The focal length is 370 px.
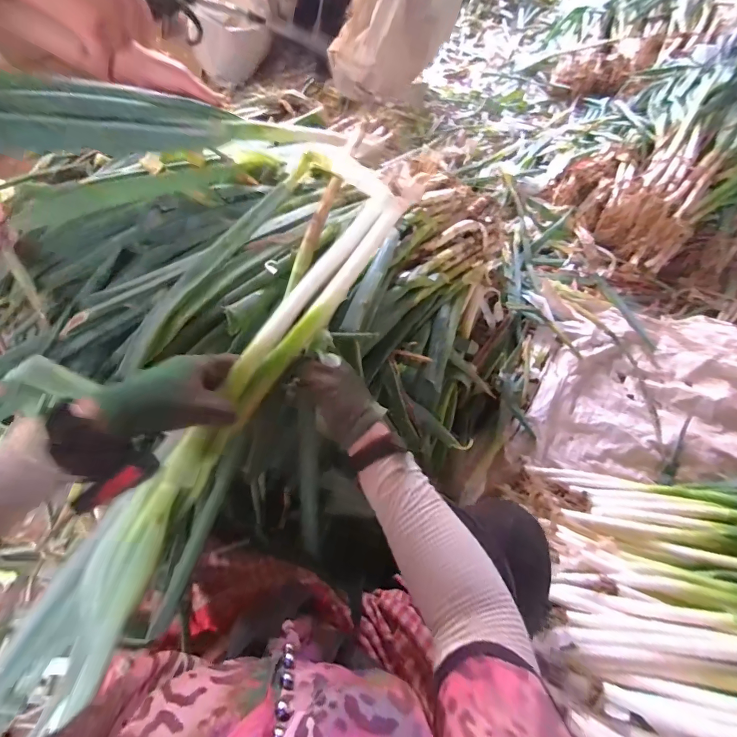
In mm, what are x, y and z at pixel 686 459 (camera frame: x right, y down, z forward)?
(816, 230, 988)

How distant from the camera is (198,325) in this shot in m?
0.478

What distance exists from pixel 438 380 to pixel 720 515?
66.2cm

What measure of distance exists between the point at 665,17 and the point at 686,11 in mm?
71

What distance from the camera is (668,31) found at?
1.633 meters

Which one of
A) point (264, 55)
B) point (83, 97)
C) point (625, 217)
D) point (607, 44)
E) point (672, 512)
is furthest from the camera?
point (264, 55)

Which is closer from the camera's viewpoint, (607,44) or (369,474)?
(369,474)

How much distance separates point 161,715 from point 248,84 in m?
2.426

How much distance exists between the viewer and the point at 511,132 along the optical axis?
166.4cm

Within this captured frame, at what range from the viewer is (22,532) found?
0.949m

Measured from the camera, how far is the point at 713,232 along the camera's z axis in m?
1.253

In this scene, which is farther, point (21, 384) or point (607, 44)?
point (607, 44)

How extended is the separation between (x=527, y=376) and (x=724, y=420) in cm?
52.3

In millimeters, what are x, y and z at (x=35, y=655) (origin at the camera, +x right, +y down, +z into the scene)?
(-390, 334, 436)

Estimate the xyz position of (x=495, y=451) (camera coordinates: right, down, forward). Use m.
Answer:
(0.319, 0.207, 0.956)

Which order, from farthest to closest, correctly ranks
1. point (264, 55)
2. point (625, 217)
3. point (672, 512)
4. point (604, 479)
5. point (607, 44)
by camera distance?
point (264, 55)
point (607, 44)
point (625, 217)
point (604, 479)
point (672, 512)

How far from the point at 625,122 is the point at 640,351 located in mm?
987

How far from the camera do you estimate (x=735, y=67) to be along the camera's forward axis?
121.2cm

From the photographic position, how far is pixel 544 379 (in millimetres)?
1085

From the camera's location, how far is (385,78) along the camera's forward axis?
1.681 metres

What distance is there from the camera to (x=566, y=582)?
68.4cm

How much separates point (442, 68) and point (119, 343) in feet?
7.568
